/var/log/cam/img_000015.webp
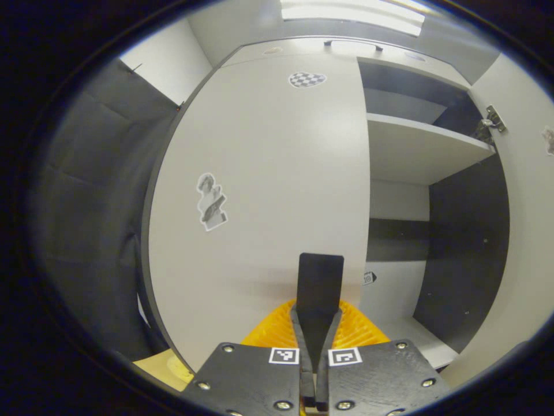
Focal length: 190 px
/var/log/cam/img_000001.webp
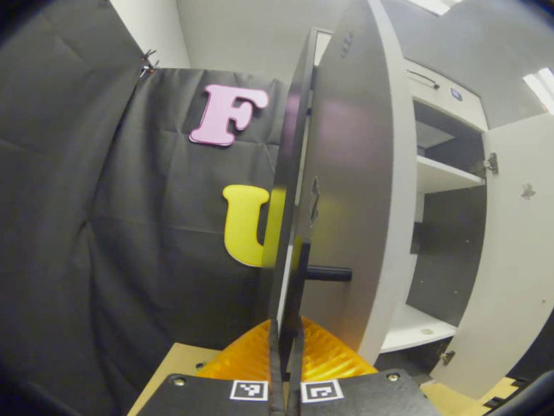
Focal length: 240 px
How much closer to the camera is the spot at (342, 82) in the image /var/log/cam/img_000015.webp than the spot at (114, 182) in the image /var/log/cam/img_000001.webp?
54.6 cm
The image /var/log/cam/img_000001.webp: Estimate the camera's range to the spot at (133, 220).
73.1 cm
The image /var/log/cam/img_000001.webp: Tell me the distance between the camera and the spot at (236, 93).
94.8 cm
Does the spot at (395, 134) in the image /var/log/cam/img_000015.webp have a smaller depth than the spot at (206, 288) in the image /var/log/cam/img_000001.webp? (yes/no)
Yes
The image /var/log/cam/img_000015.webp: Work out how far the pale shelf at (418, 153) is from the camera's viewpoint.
22.2 cm
